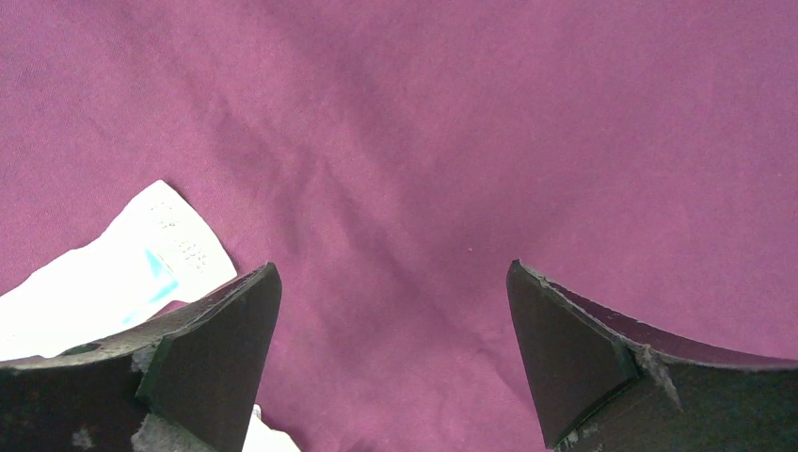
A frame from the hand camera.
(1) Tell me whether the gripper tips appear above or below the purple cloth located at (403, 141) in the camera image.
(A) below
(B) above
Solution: (A) below
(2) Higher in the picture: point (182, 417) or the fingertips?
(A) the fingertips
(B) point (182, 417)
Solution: (A) the fingertips
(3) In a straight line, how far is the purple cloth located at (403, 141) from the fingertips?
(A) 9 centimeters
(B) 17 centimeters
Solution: (A) 9 centimeters
